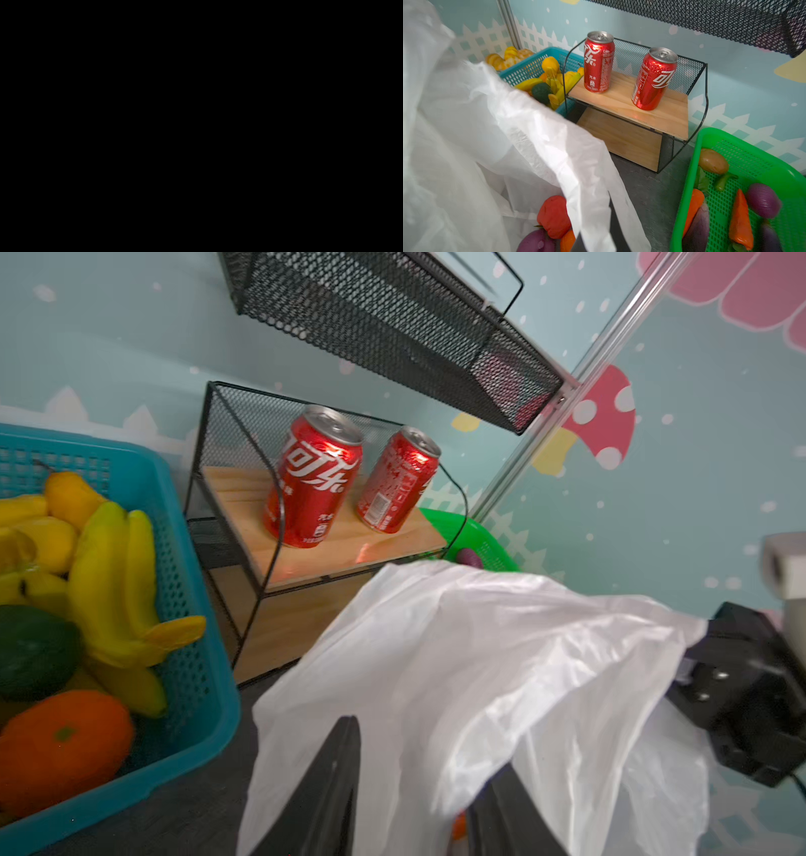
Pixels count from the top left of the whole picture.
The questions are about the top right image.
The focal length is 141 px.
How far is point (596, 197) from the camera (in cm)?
7.7
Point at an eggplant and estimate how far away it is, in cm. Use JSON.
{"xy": [696, 227], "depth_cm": 31.1}
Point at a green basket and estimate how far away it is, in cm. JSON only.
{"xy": [686, 185], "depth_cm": 31.2}
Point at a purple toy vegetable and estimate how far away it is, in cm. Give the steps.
Position in the image: (535, 242)
Edge pixels: (522, 239), (553, 239)
Span in pixels = 553 − 522 = 31 px
Actual span ≈ 5.2 cm
Depth = focal length × actual span ÷ span in pixels = 141 × 5.2 ÷ 31 = 23.7 cm
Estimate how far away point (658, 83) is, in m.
0.267
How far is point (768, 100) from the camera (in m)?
0.349
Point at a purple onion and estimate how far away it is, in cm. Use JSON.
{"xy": [763, 200], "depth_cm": 34.1}
